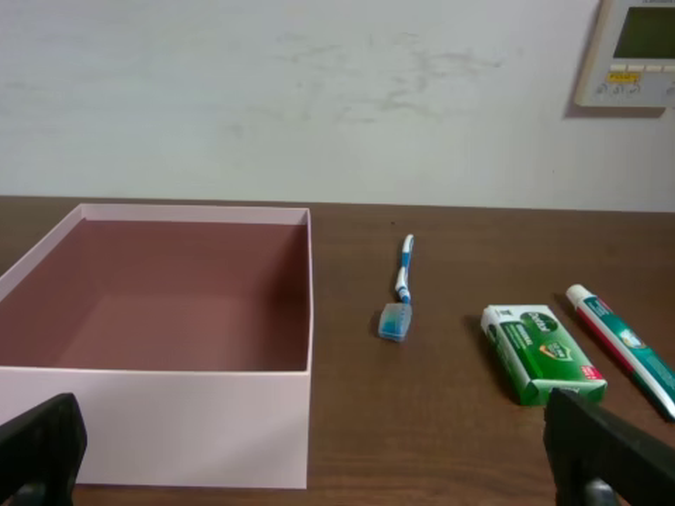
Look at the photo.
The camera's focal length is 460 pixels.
Operator: camera to point <213, 135> distance pls
Robot: It's roughly 57.7 cm from the lens.
Operator: Point <190, 416> or point <156, 346>: which one is farther away from the camera?
Robot: Point <156, 346>.
Operator: At what distance from the camera does point <315, 41> appear?
Robot: 53.0 cm from the camera.
Operator: For this image, is the camera closer to point <141, 243> or not, when compared with point <356, 259>? Return a boolean.
Robot: True
Operator: Camera-to-point <580, 249> range?
Robot: Roughly 55.3 cm from the viewpoint.
